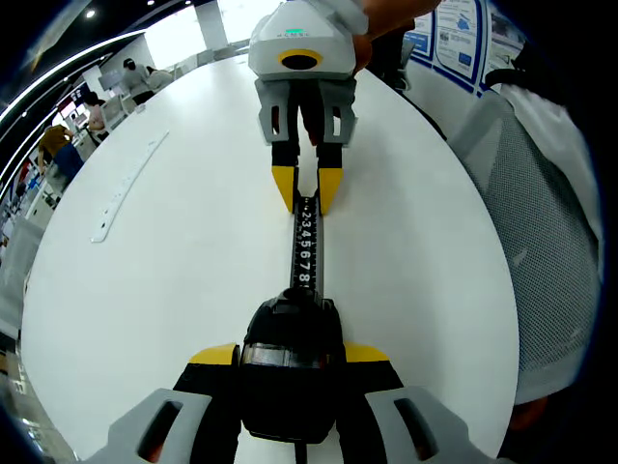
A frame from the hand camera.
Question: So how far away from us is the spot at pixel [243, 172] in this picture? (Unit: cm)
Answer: roughly 24.3 centimeters

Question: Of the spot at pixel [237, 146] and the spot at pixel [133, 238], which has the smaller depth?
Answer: the spot at pixel [133, 238]

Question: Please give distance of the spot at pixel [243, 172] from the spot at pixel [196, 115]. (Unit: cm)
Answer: roughly 31.4 centimeters

